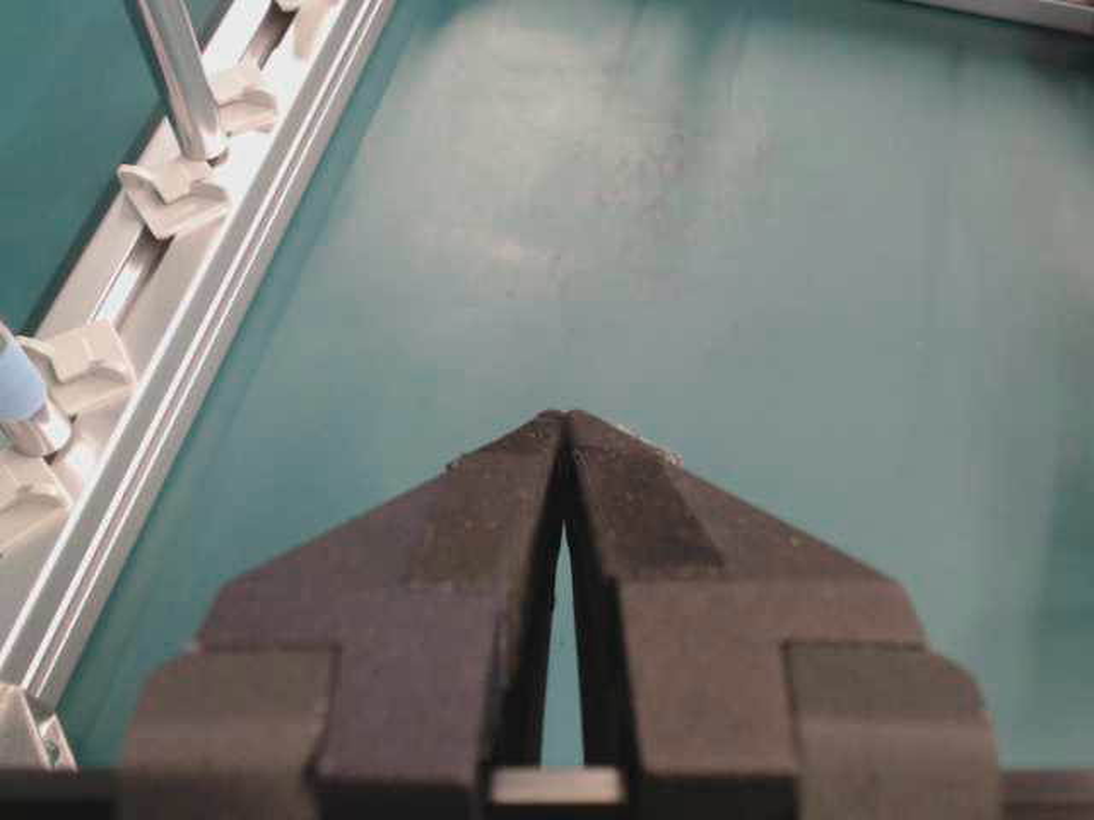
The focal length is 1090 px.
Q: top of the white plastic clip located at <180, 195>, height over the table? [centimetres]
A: Approximately 3.6 centimeters.
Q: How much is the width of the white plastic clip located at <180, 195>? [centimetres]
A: Approximately 1.9 centimeters.
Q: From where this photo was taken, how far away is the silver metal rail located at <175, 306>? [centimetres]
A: Approximately 23.9 centimeters.
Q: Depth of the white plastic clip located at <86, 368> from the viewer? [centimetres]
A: Approximately 22.4 centimeters.
